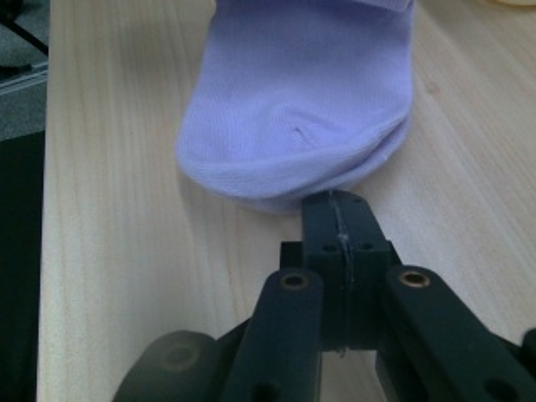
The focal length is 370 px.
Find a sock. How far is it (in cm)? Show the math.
Location: (295, 123)
Edges: (190, 105), (409, 105)
Size in the image = 409 - 190 = 219 px
Real size ≈ 6.8 cm
Depth = focal length * real size / size in the image = 370 * 6.8 / 219 = 11.5 cm
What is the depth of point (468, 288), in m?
0.104
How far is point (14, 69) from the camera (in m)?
0.976
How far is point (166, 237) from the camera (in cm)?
12.2
